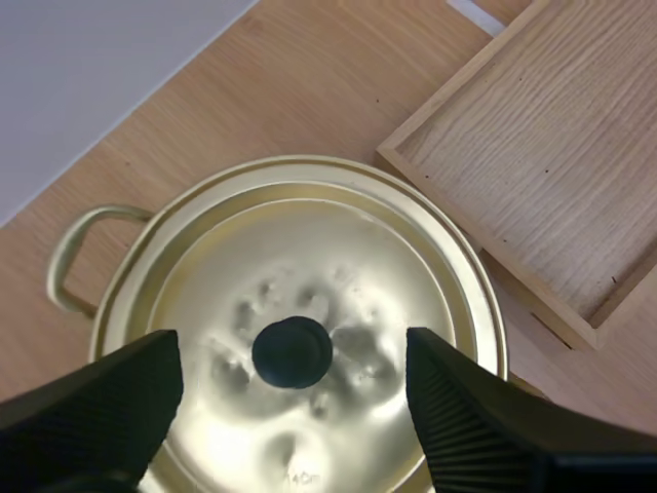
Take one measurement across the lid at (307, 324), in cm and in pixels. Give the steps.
Actual span ≈ 16.8 cm
Endpoints: (97, 324), (501, 324)
Span in the image = 501 - 97 = 404 px
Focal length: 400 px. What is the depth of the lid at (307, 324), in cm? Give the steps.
Distance = focal length · actual span / span in the image = 400 · 16.8 / 404 = 16.6 cm
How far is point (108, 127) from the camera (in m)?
0.269
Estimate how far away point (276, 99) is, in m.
0.268
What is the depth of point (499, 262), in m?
0.215
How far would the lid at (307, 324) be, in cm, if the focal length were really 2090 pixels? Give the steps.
Distance = focal length · actual span / span in the image = 2090 · 16.8 / 404 = 86.9 cm
